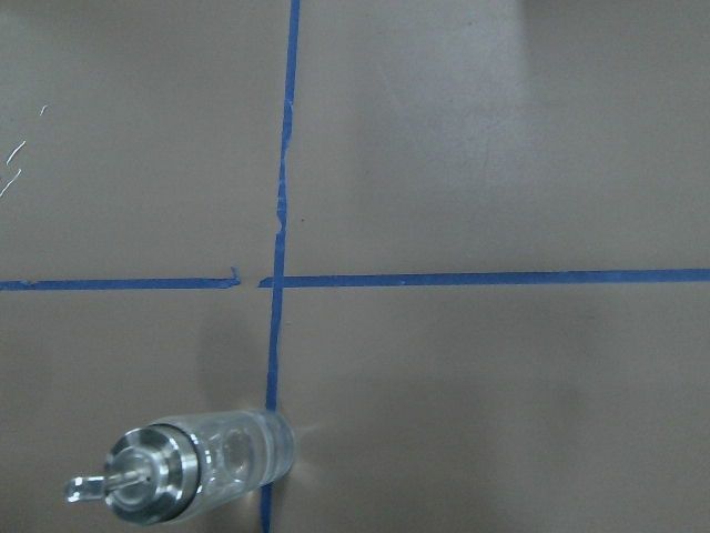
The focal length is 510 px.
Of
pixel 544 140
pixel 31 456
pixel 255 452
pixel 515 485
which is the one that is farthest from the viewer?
pixel 31 456

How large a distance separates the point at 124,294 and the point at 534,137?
1.325 ft

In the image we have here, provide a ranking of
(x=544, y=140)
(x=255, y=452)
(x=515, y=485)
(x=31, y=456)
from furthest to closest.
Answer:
(x=31, y=456), (x=544, y=140), (x=515, y=485), (x=255, y=452)

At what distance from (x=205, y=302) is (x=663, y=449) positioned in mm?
392

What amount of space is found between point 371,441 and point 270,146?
0.29m

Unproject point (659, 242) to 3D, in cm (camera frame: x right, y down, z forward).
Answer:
(24.0, -1.8, 40.6)

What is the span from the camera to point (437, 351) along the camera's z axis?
1.389 feet

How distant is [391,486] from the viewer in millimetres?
409

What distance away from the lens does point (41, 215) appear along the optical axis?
0.53m

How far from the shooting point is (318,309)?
1.480 feet

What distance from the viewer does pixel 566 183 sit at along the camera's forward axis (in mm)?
430

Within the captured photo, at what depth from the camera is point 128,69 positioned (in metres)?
0.55

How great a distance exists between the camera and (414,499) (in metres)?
0.40

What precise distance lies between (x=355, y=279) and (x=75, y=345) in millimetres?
279

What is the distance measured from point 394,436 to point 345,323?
10.1cm

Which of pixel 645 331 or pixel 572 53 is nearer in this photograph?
pixel 645 331

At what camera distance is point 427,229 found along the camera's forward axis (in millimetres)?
446

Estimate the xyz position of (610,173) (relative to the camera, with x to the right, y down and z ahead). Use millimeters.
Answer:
(211, -75, 425)

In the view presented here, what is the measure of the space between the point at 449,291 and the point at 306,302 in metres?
0.12

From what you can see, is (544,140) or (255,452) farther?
(544,140)

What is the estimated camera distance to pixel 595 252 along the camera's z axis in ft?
1.36

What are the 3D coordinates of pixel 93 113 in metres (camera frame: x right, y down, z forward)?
(-0.279, -0.161, 0.545)

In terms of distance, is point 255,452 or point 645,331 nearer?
point 255,452
